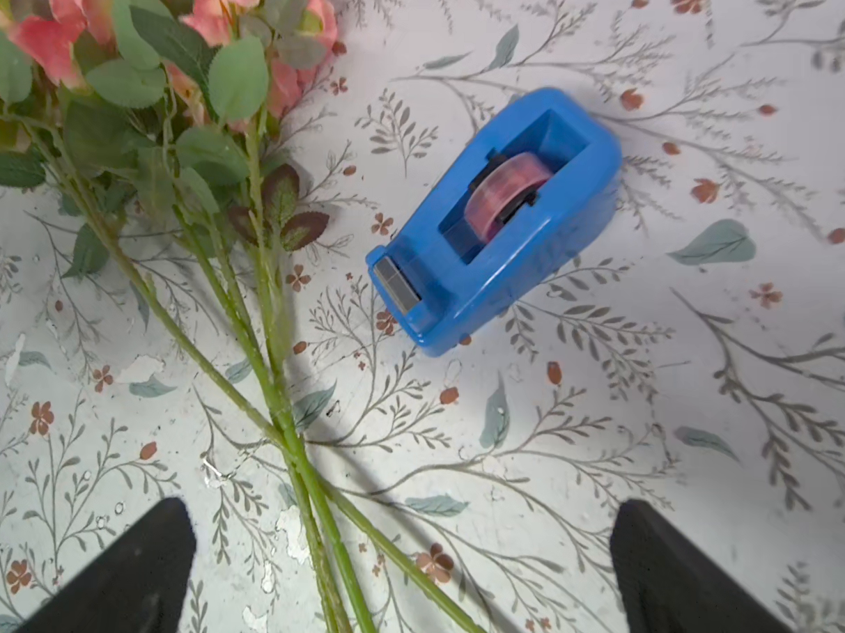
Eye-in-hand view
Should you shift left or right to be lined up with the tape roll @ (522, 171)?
right

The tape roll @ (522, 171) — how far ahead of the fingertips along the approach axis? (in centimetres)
12

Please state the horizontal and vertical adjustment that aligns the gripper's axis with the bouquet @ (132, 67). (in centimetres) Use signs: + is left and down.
(15, -6)

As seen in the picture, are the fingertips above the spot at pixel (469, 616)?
yes

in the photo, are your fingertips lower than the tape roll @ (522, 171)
yes

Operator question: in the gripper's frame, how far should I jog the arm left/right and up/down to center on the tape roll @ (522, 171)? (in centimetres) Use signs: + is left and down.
(-5, -4)

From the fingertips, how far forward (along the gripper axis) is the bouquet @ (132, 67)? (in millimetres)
213

